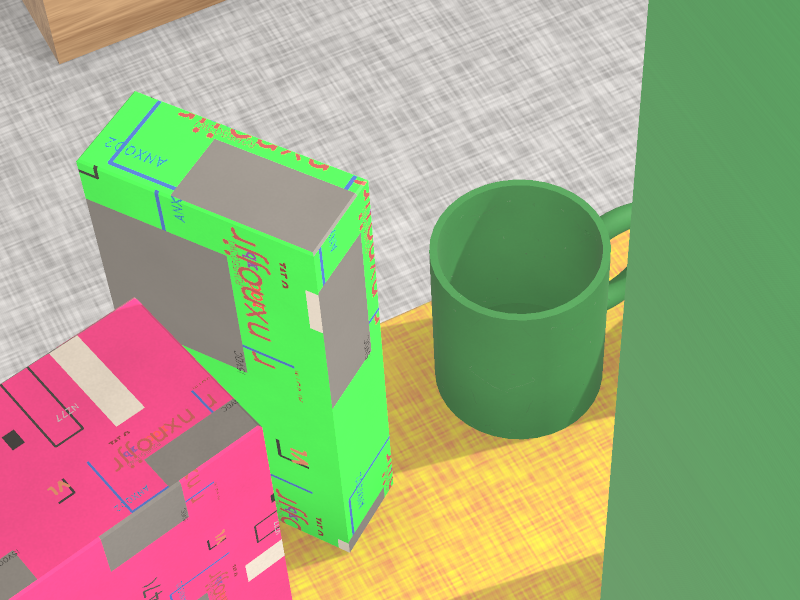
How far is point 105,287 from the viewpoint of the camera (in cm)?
193.1

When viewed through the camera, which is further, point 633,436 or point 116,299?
point 116,299

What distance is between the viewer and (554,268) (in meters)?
0.794

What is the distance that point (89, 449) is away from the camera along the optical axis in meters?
0.520

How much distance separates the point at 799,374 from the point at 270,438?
0.285 meters

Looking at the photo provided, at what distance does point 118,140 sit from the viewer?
2.103ft

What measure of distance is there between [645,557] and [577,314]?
12.0 centimetres

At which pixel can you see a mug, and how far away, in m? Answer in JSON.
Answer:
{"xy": [522, 273], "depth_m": 0.803}

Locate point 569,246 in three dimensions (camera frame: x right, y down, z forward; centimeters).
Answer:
(6.7, -2.1, 77.7)

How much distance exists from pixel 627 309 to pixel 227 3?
1656 millimetres

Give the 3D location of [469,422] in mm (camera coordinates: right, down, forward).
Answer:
(28, 49, 785)

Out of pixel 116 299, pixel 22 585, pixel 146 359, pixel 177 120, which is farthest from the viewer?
pixel 116 299

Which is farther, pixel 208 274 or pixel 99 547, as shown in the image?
pixel 208 274

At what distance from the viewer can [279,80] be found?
209.3cm

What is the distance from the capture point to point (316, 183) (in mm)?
626

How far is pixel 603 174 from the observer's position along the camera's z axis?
1.993m

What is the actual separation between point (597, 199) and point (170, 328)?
1318 millimetres

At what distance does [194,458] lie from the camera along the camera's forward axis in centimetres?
51.7
